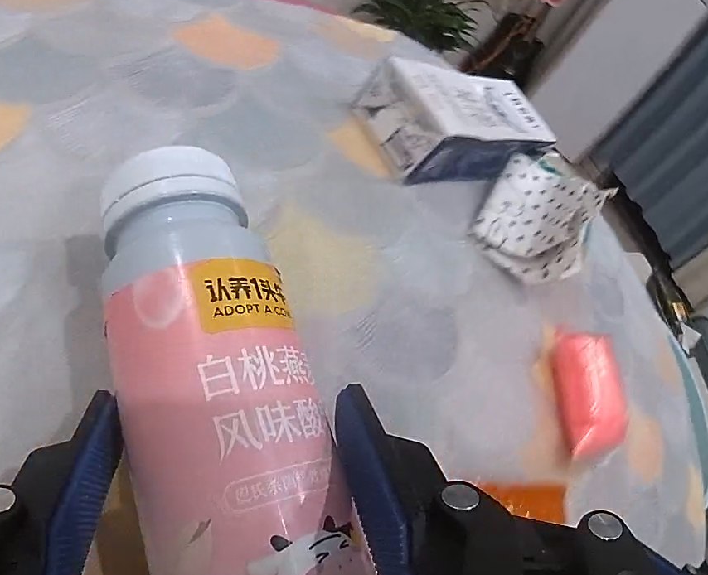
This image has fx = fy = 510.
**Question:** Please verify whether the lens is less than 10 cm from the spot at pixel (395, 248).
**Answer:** No.

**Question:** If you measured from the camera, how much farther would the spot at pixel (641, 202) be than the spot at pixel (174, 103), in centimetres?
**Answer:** Roughly 244.9 cm.

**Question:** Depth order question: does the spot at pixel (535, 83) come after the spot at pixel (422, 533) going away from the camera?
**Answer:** Yes.

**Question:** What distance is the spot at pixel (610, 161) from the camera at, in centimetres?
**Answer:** Roughly 274.3 cm.

